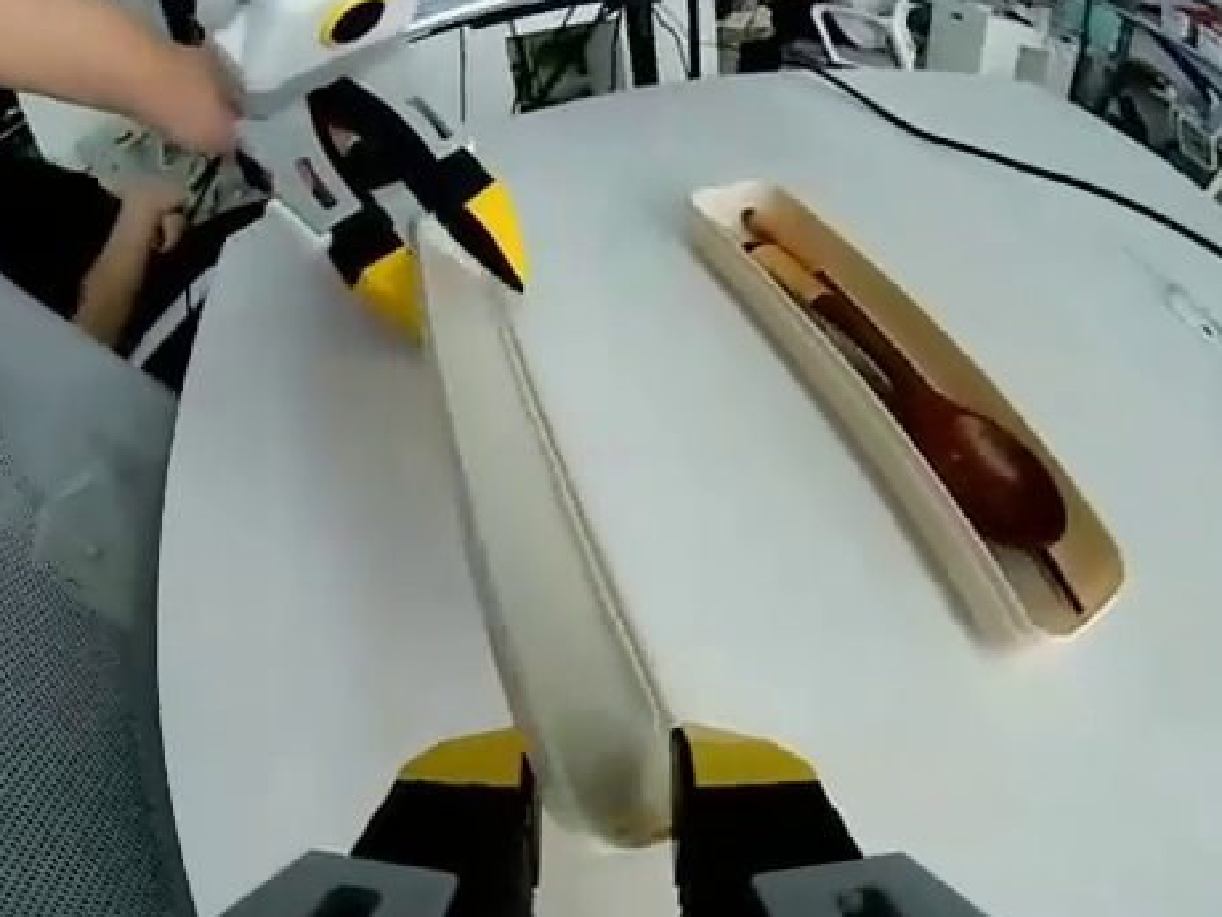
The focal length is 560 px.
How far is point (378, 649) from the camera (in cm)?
16.1
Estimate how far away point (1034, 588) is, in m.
0.136
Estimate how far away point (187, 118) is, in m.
0.156
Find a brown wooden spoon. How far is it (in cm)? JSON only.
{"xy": [986, 471], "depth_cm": 14.3}
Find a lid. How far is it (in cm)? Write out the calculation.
Position in the image: (540, 509)
Endpoints: (469, 558), (582, 517)
Size in the image = √((582 − 469)² + (558 − 517)²) = 120 px
Real size ≈ 3.5 cm
Depth = focal length × real size / size in the image = 560 × 3.5 / 120 = 16.3 cm
